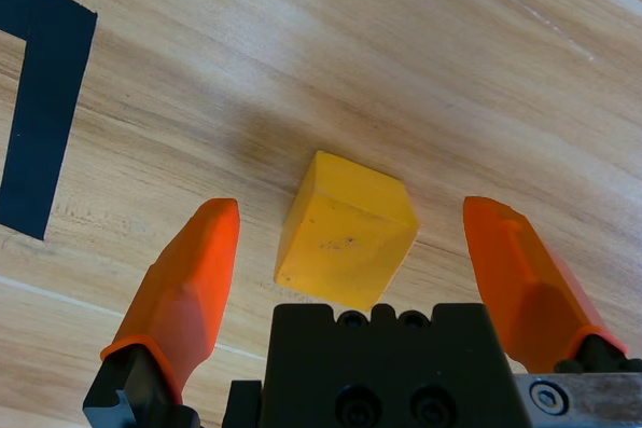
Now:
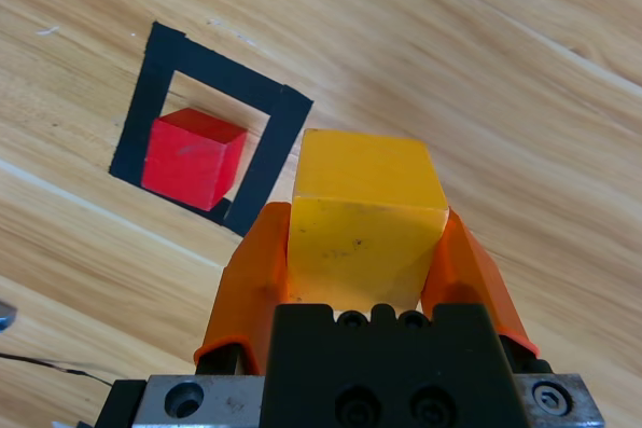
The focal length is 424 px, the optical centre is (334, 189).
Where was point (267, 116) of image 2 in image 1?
[22, 43]
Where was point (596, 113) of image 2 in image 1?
[546, 28]
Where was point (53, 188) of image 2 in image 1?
out of view
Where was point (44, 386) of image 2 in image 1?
out of view
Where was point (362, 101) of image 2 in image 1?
[181, 13]
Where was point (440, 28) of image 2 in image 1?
out of view
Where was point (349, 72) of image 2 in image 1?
out of view
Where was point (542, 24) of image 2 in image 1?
out of view
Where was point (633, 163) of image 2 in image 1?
[593, 102]
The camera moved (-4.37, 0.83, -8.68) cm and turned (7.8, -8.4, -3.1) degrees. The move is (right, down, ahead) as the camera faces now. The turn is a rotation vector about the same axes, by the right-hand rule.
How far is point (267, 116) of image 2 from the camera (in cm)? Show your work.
In image 1: (22, 43)
Lens distortion: small
Without the rotation = (22, 43) rotated by (-7.8, 8.4, 3.1) degrees = (124, 102)
Disparity in x = 124 − 267 = -143 px
Pixels from centre = 124 − 334 = -210 px
Depth = (focal length × move right − pixels from centre × move ahead) ÷ disparity = (424 × (-4.37) − (-210) × (-8.68)) ÷ (-143) = (-1852.88 − 1822.8) ÷ (-143) = -3675.68 ÷ (-143) = 25.7 cm
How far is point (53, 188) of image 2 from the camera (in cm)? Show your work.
In image 1: out of view, so can't triangulate
Depth by eye ≈ 28.3 cm
